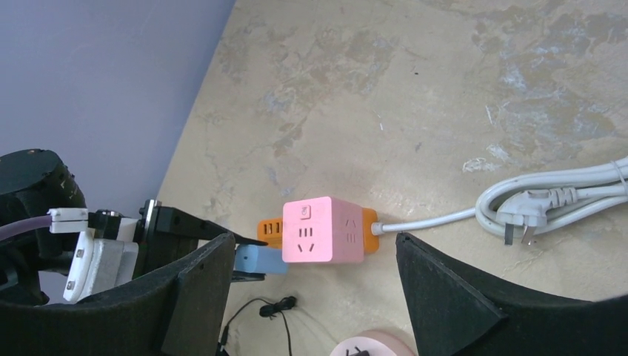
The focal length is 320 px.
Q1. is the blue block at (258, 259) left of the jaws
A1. yes

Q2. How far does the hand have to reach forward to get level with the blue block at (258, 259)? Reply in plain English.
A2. 3in along the approach axis.

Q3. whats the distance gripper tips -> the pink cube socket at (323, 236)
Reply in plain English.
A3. Distance is 6in.

